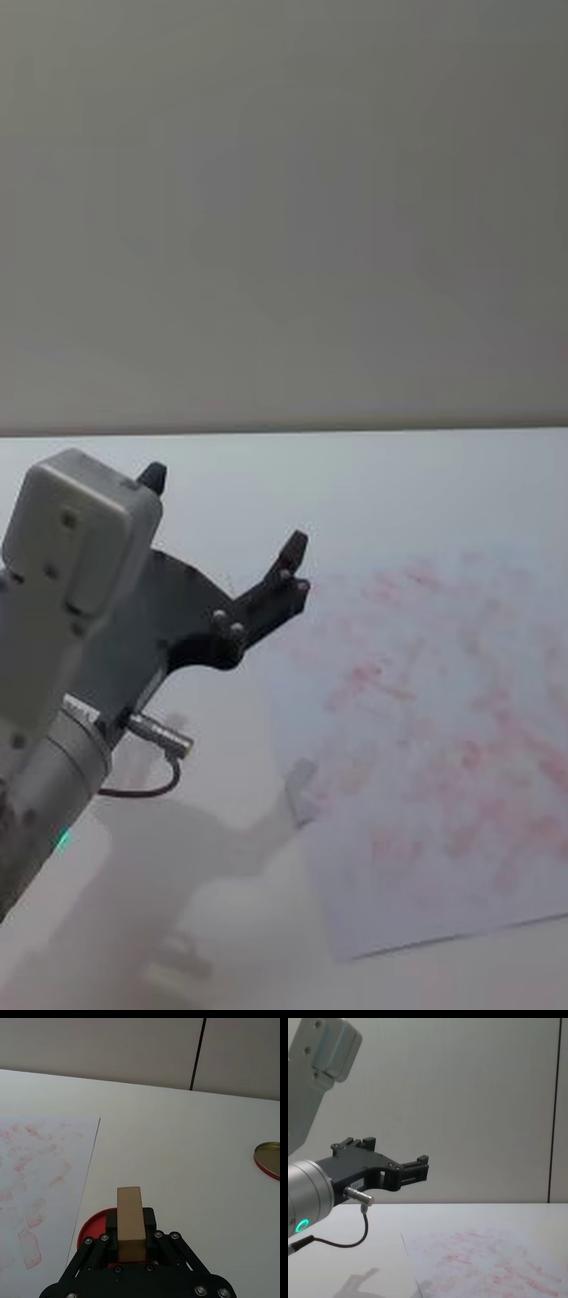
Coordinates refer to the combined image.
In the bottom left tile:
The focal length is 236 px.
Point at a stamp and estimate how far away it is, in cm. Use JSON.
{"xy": [130, 1218], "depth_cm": 15.1}
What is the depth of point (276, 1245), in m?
0.193
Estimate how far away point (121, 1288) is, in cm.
10.0
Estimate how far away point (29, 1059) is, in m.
0.447
